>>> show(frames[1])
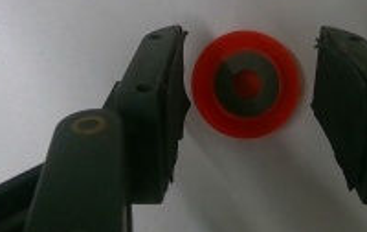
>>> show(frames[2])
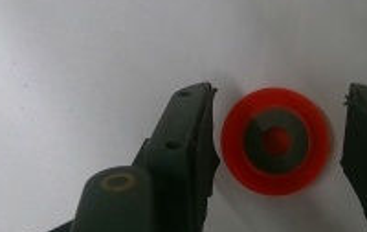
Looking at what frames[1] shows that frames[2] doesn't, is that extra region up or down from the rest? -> Down
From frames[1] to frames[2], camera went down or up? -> Up
